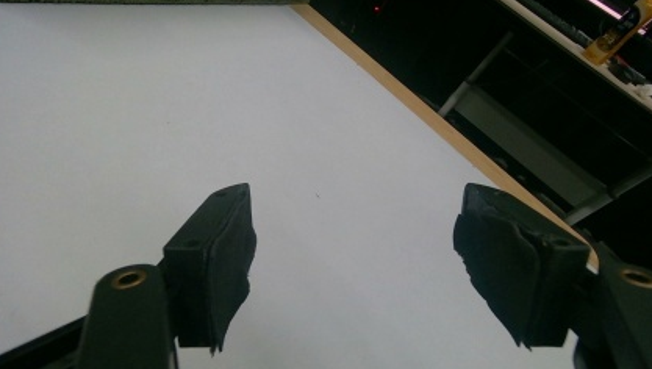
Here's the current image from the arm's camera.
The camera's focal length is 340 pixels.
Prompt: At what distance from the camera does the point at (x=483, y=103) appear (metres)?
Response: Roughly 1.585 m.

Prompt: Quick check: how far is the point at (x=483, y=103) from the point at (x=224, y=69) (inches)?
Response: Roughly 60.7 in.

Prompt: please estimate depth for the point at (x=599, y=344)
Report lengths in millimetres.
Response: Roughly 61 mm.

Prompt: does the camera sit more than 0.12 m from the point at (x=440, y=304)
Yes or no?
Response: Yes.

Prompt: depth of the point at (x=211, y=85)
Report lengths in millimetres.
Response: Roughly 295 mm.

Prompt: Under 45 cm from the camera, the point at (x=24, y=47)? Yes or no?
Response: Yes.

